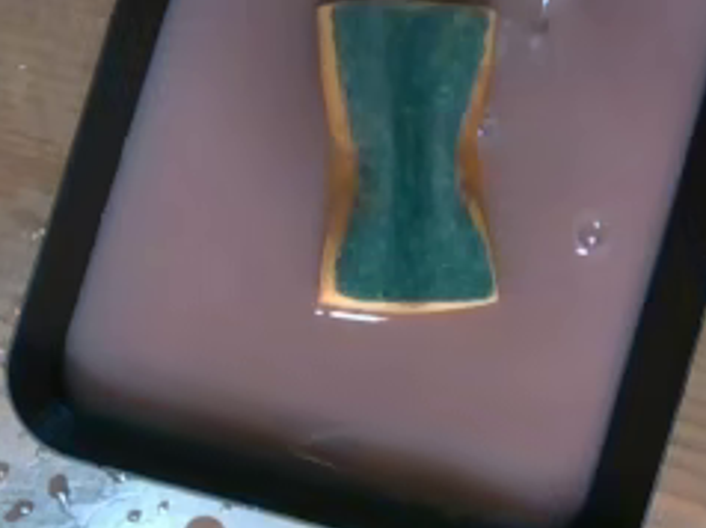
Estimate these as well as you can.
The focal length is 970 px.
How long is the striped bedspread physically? There isn't a striped bedspread in this view.
